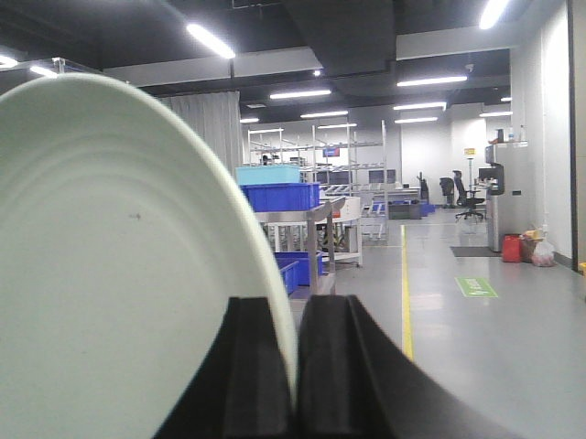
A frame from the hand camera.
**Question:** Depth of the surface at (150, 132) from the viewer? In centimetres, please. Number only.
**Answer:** 14.8

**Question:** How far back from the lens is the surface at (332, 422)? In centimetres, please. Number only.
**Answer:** 7.6

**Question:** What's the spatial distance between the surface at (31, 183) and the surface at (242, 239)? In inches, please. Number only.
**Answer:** 4.1

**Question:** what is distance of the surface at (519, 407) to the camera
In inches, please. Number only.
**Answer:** 80.7

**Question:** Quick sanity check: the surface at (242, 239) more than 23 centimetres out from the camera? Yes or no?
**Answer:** No

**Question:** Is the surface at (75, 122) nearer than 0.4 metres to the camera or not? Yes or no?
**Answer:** Yes

